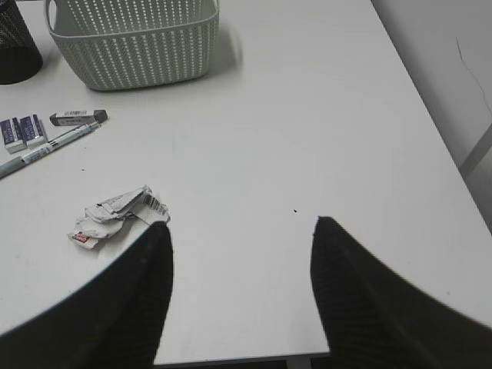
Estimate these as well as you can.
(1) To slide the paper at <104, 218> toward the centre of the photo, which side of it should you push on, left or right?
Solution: Left
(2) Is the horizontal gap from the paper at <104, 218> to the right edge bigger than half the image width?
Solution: Yes
